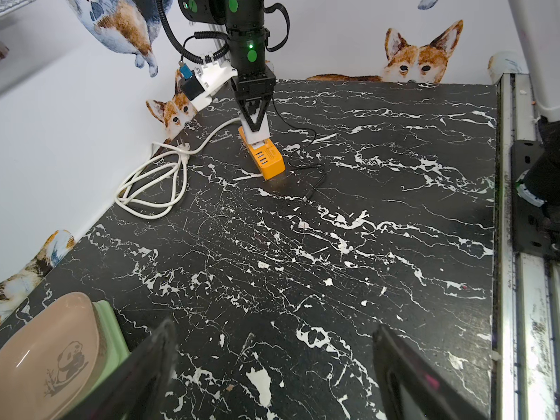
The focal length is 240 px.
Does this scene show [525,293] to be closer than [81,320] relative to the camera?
Yes

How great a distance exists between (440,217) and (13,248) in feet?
2.465

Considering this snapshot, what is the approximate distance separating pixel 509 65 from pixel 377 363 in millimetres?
677

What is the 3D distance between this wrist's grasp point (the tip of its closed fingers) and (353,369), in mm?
239

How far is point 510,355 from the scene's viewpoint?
0.261 m

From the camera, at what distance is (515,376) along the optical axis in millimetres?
252

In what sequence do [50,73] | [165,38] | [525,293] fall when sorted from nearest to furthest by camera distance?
1. [525,293]
2. [50,73]
3. [165,38]

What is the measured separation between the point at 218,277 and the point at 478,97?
59.9 centimetres

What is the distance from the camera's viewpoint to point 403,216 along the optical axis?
37.3 cm

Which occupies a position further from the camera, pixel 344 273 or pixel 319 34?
pixel 319 34

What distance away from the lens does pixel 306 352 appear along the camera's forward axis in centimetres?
29.9

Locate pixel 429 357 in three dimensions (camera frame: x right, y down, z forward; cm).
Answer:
(16.8, 15.5, 27.3)

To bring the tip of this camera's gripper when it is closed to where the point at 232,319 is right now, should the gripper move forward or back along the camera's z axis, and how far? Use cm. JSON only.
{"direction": "forward", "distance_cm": 24.3}

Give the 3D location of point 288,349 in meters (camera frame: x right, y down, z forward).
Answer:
(0.010, 0.166, 0.305)

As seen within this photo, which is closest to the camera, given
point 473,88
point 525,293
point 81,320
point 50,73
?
point 525,293

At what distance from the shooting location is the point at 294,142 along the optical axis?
1.728 feet

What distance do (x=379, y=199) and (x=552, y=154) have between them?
197 millimetres

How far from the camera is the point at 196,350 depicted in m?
0.326

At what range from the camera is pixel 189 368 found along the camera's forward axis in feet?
1.036

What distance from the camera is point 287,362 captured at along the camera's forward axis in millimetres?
297

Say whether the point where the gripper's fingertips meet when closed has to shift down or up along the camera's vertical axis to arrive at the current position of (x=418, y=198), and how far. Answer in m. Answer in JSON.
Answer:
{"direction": "up", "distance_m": 0.066}

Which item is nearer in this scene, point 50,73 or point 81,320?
point 81,320

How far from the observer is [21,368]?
0.311m

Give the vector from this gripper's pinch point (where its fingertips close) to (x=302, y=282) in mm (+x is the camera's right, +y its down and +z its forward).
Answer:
(35, 51, 252)

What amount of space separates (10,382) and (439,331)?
54.1 centimetres

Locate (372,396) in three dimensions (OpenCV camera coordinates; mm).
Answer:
(101, 190, 264)

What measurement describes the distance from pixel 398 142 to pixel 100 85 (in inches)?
25.14
